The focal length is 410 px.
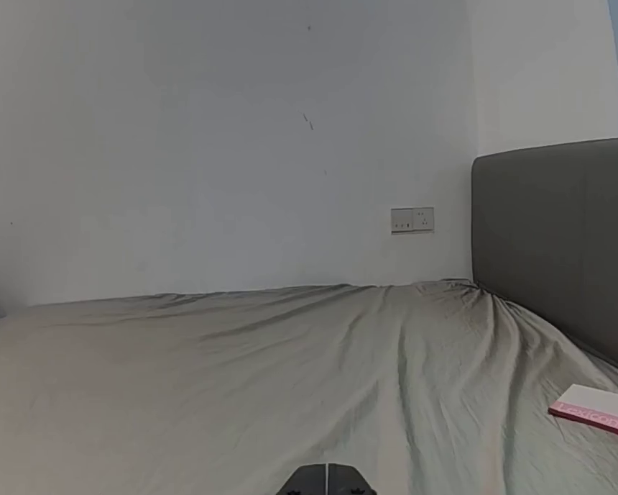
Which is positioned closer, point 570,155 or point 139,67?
point 570,155

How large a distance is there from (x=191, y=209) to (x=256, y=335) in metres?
0.688

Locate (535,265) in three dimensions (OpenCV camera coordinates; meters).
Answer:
(0.659, 0.040, 1.073)

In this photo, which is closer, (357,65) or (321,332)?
(321,332)

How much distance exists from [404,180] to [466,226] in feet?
1.050

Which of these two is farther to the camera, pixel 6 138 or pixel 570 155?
pixel 6 138

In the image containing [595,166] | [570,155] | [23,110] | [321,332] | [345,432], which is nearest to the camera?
[345,432]

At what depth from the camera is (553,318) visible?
0.969m

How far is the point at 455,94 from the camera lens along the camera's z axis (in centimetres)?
152.8

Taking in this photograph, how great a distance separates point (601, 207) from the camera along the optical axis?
0.762 m

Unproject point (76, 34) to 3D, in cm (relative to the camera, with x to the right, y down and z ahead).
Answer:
(-100.1, -94.3, 144.9)

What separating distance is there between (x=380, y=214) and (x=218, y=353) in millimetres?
881

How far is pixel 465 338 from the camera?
98.0cm

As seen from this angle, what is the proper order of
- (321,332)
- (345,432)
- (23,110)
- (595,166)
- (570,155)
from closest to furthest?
(345,432) → (595,166) → (570,155) → (321,332) → (23,110)

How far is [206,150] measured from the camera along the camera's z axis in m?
1.538

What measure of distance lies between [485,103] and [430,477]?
55.61 inches

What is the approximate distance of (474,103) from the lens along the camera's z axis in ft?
5.030

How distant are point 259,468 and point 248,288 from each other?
109.9 centimetres

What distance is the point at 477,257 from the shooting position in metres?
1.499

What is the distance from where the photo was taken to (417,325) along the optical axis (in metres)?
1.105

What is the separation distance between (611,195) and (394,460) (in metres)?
0.710

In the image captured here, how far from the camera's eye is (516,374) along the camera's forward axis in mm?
748

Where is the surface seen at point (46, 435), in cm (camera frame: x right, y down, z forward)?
(-50.1, 33.5, 60.8)
